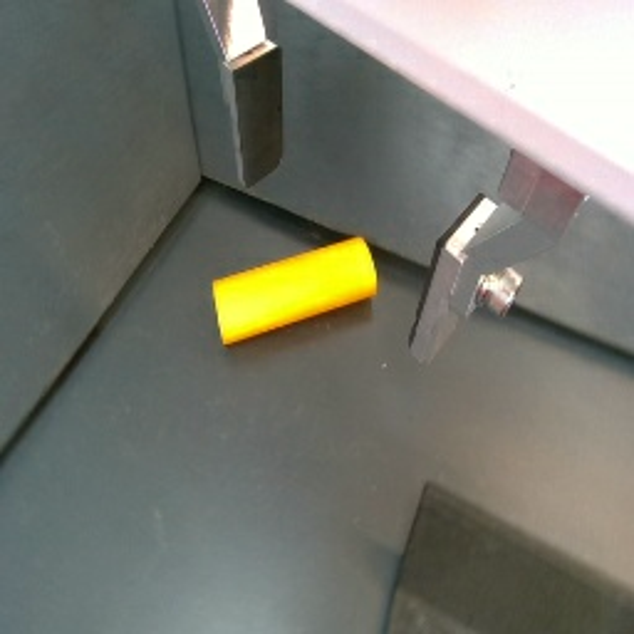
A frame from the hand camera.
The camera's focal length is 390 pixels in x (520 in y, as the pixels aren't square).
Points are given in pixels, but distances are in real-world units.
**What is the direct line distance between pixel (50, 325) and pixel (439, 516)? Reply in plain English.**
Approximately 0.223 meters.

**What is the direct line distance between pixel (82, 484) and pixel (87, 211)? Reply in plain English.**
Approximately 0.125 meters.

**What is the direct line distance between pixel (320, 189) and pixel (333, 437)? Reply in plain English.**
Approximately 0.133 meters.

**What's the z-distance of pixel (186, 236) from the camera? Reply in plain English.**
Somewhere near 0.287 meters.

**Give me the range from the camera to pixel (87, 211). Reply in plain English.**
It's 0.243 meters away.

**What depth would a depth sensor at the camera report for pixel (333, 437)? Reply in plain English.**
Close to 0.216 meters.

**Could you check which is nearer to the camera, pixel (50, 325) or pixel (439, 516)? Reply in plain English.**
Pixel (439, 516) is the nearer one.

